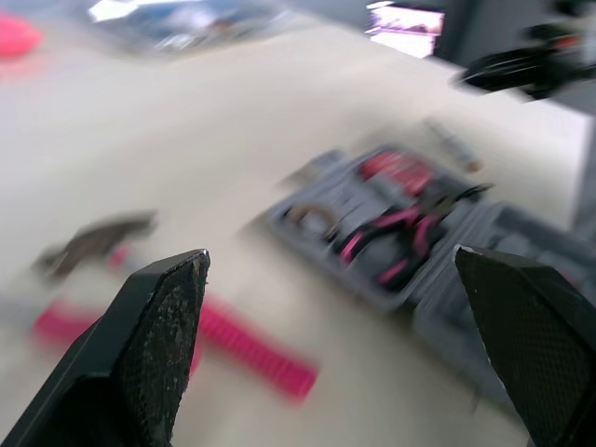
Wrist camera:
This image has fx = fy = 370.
In this picture, how far from the camera is the point at <480, 269>? 3.5in
Please tell me the depth of the point at <308, 206> as seen from the camera. 11.6in
What's the camera depth reading for the point at <136, 300>? 2.6in
How long would a straight line from the point at <480, 269> to the point at <523, 345> be? 0.8in
